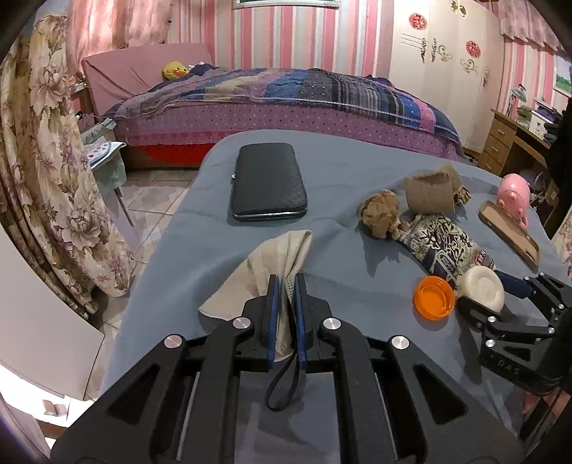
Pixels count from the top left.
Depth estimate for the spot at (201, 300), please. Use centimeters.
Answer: roughly 15.1 cm
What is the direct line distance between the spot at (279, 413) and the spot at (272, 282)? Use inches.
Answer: roughly 3.5 in
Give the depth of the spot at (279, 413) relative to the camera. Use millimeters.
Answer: roughly 99 mm
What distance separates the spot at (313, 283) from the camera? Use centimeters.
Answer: roughly 17.1 cm
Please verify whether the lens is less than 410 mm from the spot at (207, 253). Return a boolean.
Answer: true
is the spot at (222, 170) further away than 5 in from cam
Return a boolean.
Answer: true
